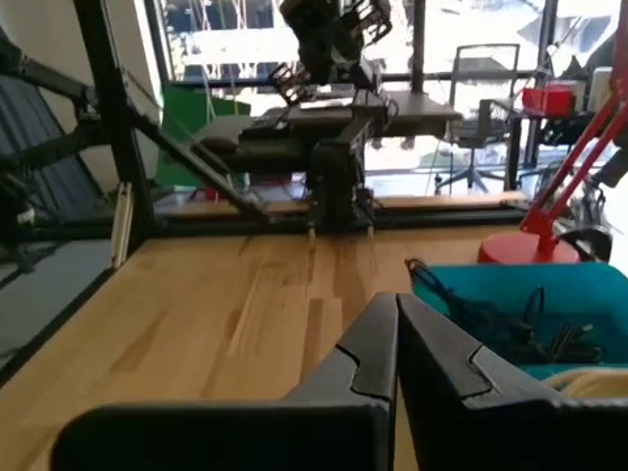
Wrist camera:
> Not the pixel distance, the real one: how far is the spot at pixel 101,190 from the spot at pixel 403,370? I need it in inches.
152.2 inches.
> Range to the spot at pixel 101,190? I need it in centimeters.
354.6 centimeters.
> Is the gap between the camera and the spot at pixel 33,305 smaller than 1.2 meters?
No.
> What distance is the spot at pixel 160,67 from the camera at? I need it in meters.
3.488 meters.
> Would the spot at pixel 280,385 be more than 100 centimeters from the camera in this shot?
No.
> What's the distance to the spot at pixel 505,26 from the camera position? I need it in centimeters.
308.9 centimeters.
